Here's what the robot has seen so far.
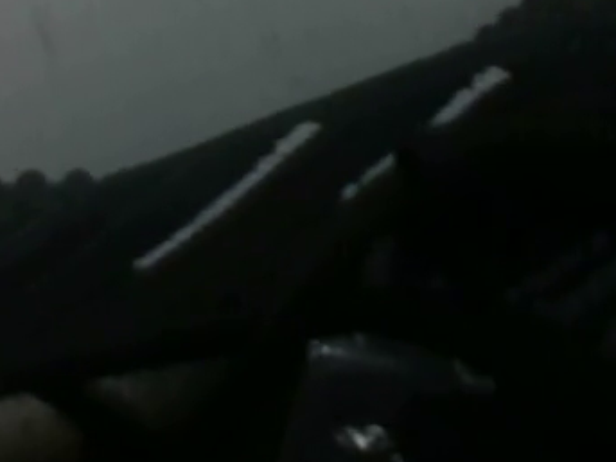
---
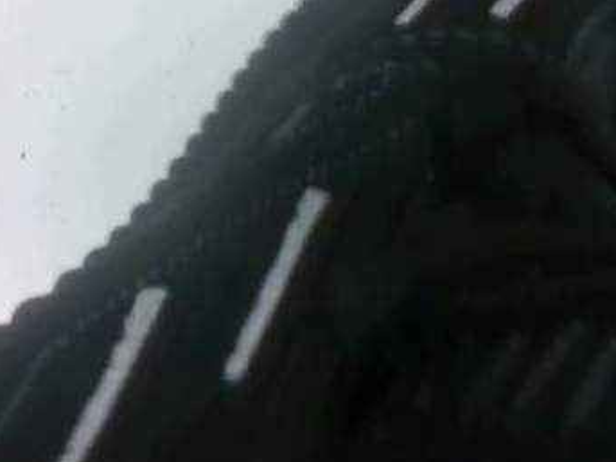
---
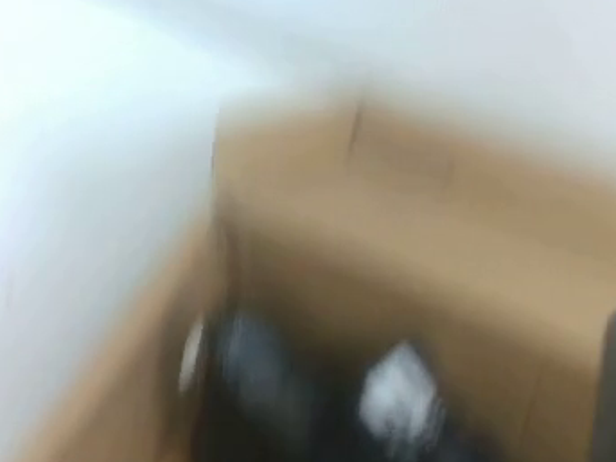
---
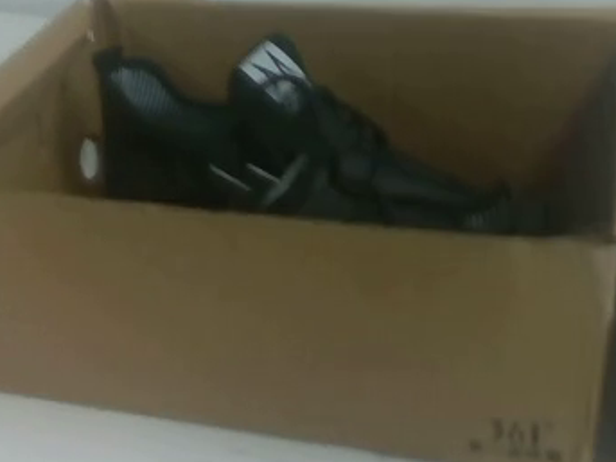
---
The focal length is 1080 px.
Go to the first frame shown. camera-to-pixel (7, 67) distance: 16.3cm
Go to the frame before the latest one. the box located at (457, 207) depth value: 73.4cm
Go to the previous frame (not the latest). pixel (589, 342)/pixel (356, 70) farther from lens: pixel (356, 70)
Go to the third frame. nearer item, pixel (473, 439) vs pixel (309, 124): pixel (473, 439)
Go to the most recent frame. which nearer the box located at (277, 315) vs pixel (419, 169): the box located at (277, 315)
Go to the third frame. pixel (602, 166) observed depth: 72.3cm
